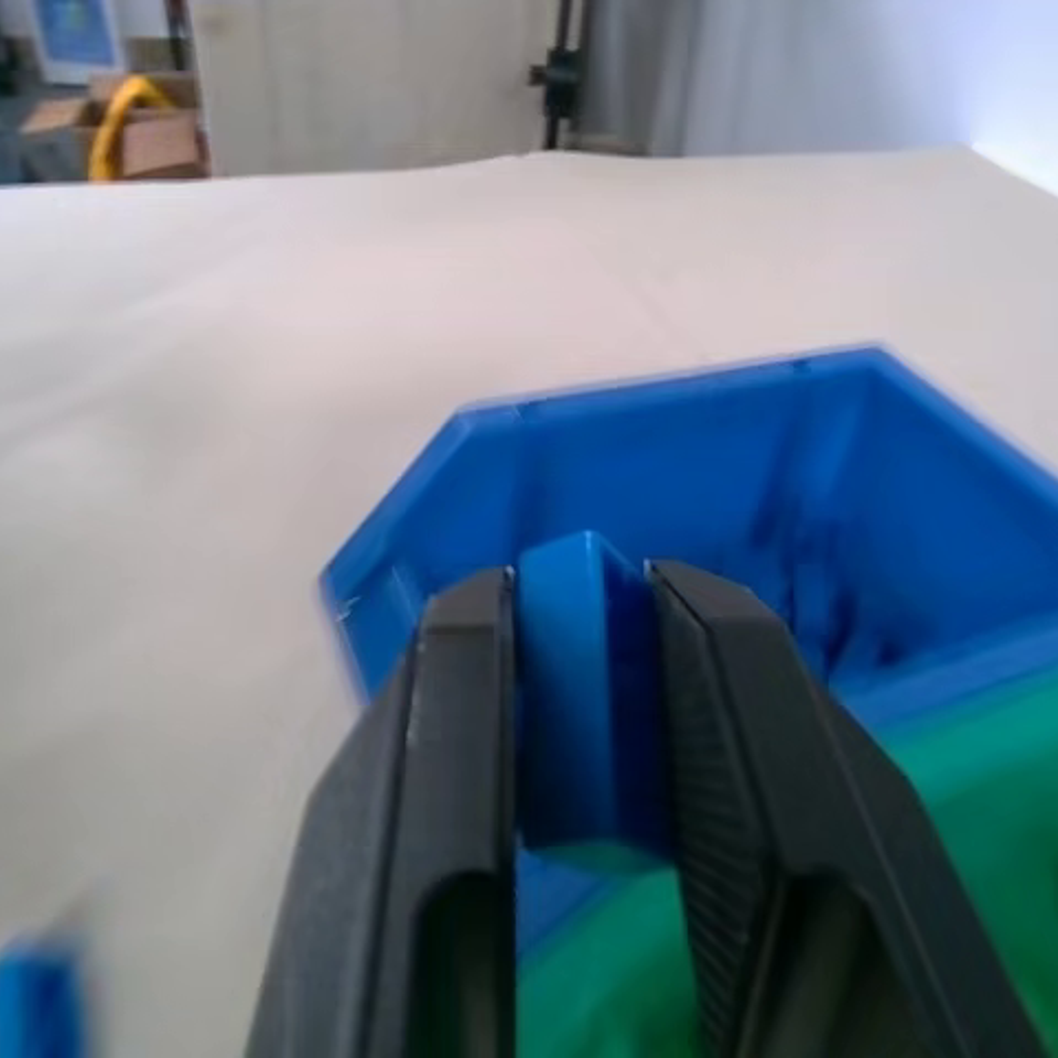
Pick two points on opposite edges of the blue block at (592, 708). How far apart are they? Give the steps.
Physical span ~ 3.0 cm
Opposite edges: (590, 532), (595, 842)
Span in the image = sqrt((595 - 590)**2 + (842 - 532)**2) = 310 px
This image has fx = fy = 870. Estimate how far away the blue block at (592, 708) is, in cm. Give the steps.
Depth = focal length * physical span / span in the image = 870 * 3.0 / 310 = 8.4 cm
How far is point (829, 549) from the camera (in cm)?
30.1
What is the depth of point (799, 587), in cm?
29.2
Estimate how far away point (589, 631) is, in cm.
8.2
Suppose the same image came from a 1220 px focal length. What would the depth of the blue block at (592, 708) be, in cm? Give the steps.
Depth = focal length * physical span / span in the image = 1220 * 3.0 / 310 = 11.8 cm
